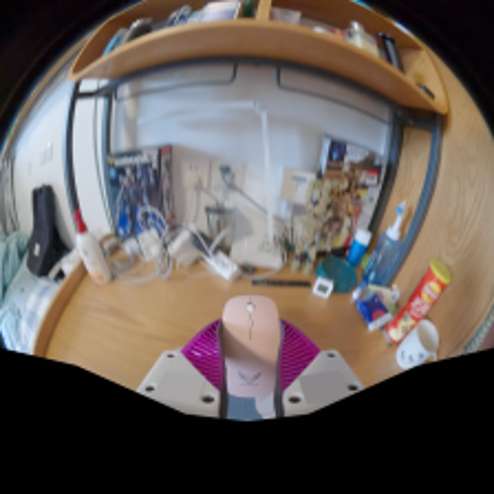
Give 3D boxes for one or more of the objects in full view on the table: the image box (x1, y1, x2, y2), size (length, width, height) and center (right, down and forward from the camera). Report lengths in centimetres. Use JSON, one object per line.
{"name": "small white digital thermometer", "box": [313, 278, 333, 298], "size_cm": [5.2, 1.9, 4.0], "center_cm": [19.4, 10.5, 45.7]}

